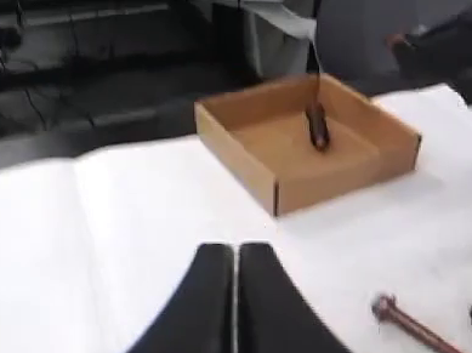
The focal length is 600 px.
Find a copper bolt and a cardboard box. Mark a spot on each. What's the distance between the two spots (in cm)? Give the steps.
Copper bolt: at (385, 305), depth ≈ 38.7 cm
Cardboard box: at (255, 126), depth ≈ 61.6 cm
Offset in the image plane ≈ 13.4 cm
Depth offset = 61.6 - 38.7 = 22.9 cm
Total distance = √(offset in the image plane² + depth offset²) = √(13.4² + 22.9²) = 26.5 cm
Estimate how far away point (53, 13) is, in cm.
293.3
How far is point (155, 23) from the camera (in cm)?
279.4
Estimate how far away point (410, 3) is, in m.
1.066
